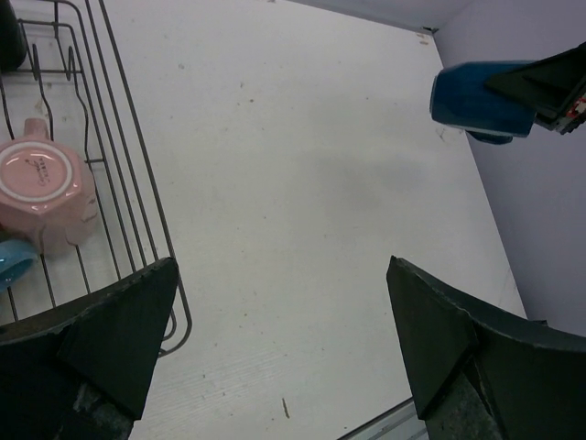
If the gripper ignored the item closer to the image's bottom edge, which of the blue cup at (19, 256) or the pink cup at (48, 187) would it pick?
The pink cup

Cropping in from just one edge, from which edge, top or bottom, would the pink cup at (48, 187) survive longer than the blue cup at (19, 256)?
Bottom

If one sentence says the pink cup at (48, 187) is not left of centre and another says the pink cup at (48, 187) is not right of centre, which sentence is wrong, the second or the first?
The first

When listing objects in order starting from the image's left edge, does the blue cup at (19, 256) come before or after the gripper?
Before

